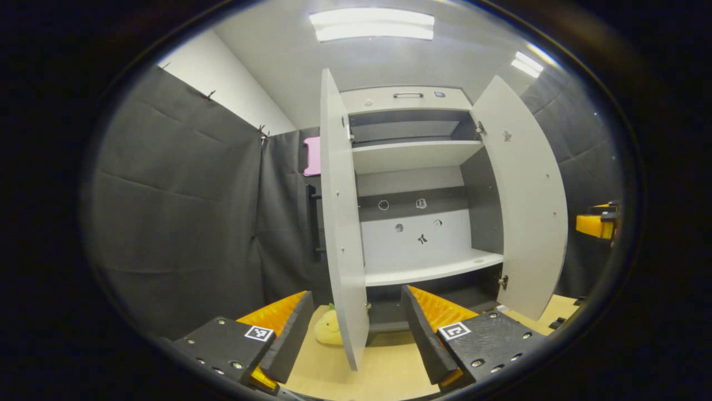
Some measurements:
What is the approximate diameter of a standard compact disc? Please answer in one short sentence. A standard compact disc is approximately 12 centimetres in diameter.
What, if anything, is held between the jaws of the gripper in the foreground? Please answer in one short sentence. The gripper is not holding anything between its jaws.
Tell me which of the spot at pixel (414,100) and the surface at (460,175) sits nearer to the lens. the spot at pixel (414,100)
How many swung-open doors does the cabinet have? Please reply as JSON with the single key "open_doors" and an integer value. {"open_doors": 2}
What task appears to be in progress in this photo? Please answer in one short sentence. The robot appears to be working with a cabinet, possibly opening or closing it or placing something inside.
